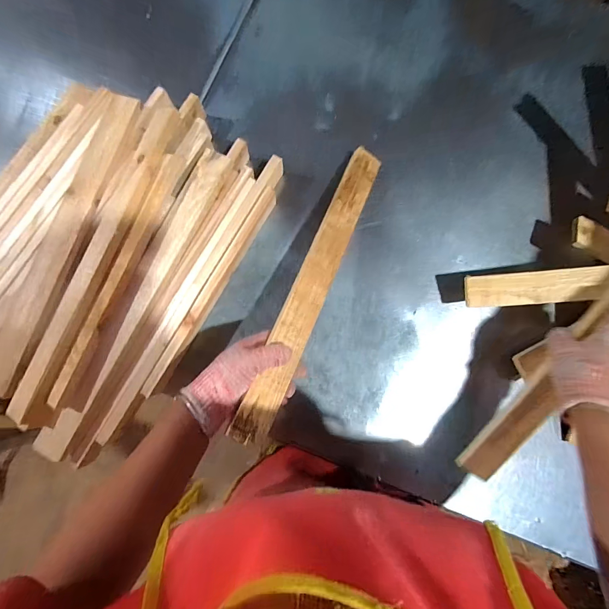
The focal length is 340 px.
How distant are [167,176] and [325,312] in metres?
0.327

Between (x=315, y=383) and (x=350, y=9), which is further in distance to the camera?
(x=350, y=9)

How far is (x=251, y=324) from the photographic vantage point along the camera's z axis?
1.889ft

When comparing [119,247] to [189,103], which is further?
[189,103]

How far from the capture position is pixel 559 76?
2.232 feet

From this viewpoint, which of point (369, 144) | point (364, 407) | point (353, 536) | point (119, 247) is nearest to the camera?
point (353, 536)

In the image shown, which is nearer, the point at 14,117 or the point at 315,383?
the point at 315,383

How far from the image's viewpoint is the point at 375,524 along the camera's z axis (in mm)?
231

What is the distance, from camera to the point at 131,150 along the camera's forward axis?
21.92 inches

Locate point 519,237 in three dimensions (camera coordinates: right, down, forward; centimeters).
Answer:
(38.2, -11.9, 60.8)

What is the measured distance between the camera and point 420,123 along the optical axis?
63.8cm

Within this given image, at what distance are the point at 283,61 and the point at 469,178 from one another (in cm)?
40.6

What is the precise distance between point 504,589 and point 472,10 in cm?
92.7

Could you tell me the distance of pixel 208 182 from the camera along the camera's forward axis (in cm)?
53.9

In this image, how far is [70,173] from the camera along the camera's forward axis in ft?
1.774

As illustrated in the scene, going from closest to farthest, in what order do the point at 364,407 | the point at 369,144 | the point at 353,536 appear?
the point at 353,536 < the point at 364,407 < the point at 369,144

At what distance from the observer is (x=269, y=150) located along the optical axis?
622 millimetres

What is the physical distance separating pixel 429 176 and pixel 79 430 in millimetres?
691

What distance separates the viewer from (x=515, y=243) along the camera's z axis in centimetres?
60.9

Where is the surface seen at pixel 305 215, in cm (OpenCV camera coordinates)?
(0.2, -15.4, 59.5)

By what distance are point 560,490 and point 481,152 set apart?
595 millimetres

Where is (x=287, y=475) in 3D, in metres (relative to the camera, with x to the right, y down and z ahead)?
(-0.027, 0.272, 0.543)

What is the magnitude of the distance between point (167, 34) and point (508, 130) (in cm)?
68.2
